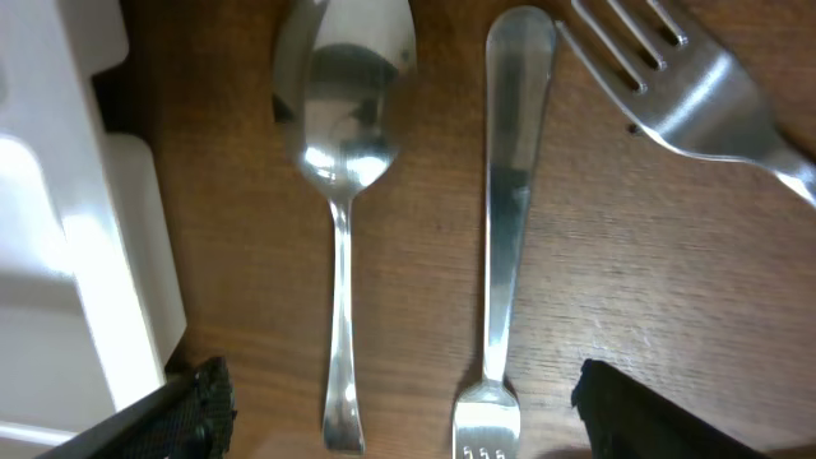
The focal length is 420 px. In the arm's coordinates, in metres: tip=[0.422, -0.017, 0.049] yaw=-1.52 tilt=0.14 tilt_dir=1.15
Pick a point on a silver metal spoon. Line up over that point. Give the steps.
Silver metal spoon: pixel (347, 38)
Where the gripper would land: (424, 269)
Offset right in the picture ≈ -0.023 m
Offset up in the picture ≈ 0.075 m
Picture right, in the arm's axes = (cos(yaw), sin(yaw)) = (cos(-1.52), sin(-1.52)) = (0.051, -0.999)
Picture up, in the arm's axes = (-sin(yaw), cos(yaw)) = (0.999, 0.051)
Move = offset right · picture right + offset up · picture up = -0.023 · (0.051, -0.999) + 0.075 · (0.999, 0.051) = (0.074, 0.027) m
Target = tip + move = (0.422, -0.017) + (0.074, 0.027) = (0.496, 0.010) m
Distance to move = √(0.074² + 0.027²) = 0.079 m
Lined up before moving (within 0.02 m)? 0.079 ≥ 0.02, so no
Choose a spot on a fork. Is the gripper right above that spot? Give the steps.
Fork: pixel (695, 103)
Where the gripper would land: (424, 269)
Offset right in the picture ≈ 0.075 m
Offset up in the picture ≈ 0.058 m
Picture right, in the arm's axes = (cos(yaw), sin(yaw)) = (cos(-1.52), sin(-1.52)) = (0.051, -0.999)
Picture up, in the arm's axes = (-sin(yaw), cos(yaw)) = (0.999, 0.051)
Move = offset right · picture right + offset up · picture up = 0.075 · (0.051, -0.999) + 0.058 · (0.999, 0.051) = (0.062, -0.072) m
Target = tip + move = (0.422, -0.017) + (0.062, -0.072) = (0.484, -0.089) m
Distance to move = √(0.062² + (-0.072)²) = 0.095 m
Lined up (within 0.02 m)? 0.095 ≥ 0.02, so no
